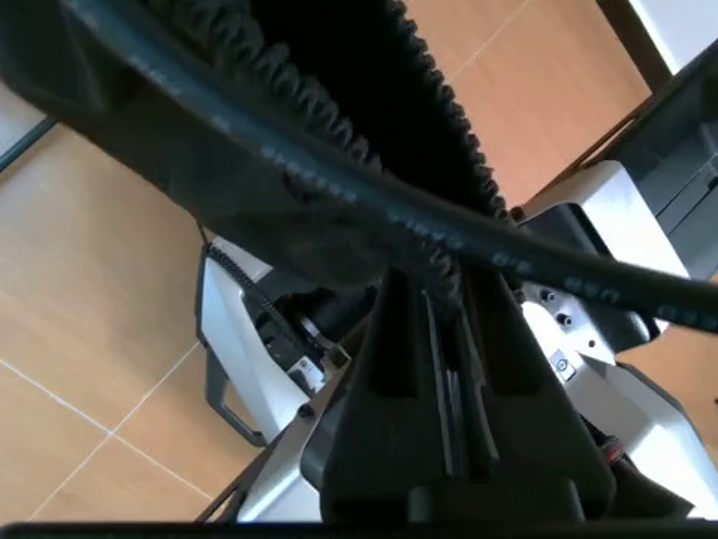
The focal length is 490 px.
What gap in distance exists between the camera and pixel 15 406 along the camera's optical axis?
3.502ft

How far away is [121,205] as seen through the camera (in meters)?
1.08

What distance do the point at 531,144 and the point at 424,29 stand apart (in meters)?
0.43

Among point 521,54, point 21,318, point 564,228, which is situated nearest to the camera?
point 564,228

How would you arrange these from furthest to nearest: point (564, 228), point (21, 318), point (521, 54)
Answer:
point (521, 54), point (21, 318), point (564, 228)

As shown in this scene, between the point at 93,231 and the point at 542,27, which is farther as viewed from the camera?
the point at 542,27

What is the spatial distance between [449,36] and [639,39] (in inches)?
22.86

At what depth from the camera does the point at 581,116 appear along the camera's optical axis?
1375mm

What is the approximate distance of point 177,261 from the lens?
1124 millimetres

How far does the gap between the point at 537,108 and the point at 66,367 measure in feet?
4.34

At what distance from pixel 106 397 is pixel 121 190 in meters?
0.45

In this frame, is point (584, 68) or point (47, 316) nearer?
point (47, 316)

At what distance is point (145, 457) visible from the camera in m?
1.15

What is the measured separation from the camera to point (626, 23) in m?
1.33

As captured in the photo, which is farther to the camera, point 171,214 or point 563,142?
point 563,142

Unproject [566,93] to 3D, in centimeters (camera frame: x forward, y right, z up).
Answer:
(135.3, 59.3, 50.3)

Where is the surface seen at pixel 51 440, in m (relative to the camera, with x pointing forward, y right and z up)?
(1.093, -0.652, -0.366)

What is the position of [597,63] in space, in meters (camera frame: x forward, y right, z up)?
(1.374, 0.697, 0.602)

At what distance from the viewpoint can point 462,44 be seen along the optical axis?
4.106 feet

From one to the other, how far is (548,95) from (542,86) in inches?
1.21

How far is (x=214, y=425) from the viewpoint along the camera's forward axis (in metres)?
1.18

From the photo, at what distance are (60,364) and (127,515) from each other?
377 millimetres

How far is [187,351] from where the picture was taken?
1.15m
